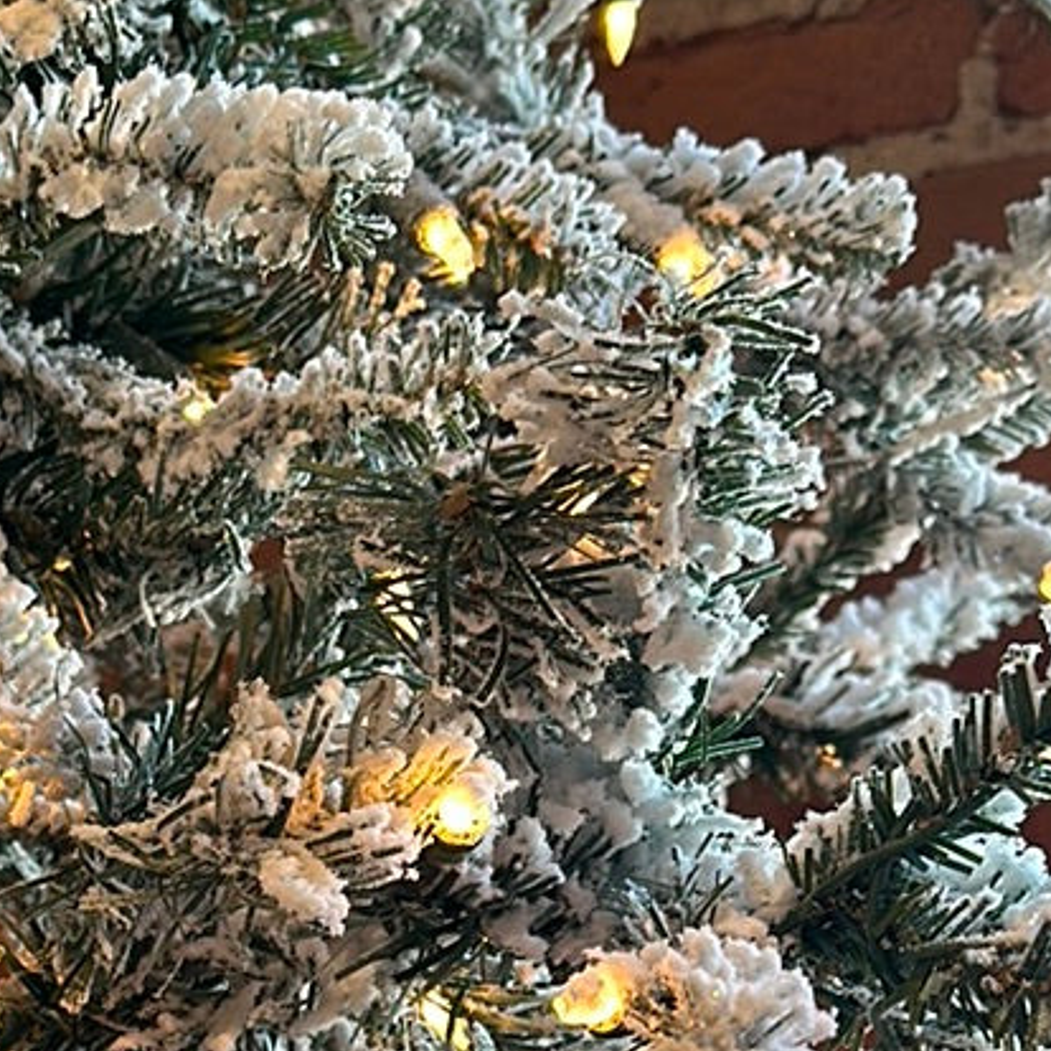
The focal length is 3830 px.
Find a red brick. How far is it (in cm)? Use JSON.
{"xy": [811, 72], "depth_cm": 115.4}
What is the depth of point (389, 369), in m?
0.66
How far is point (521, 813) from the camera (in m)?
0.60
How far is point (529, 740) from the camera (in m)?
0.61
